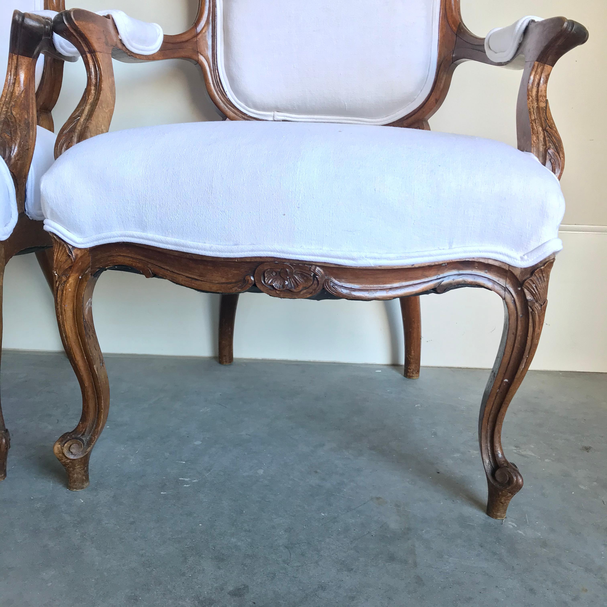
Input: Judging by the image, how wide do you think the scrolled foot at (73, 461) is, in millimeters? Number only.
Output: 38
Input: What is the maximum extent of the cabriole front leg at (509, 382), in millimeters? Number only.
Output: 305
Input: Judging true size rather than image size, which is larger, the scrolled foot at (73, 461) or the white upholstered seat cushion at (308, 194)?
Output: white upholstered seat cushion
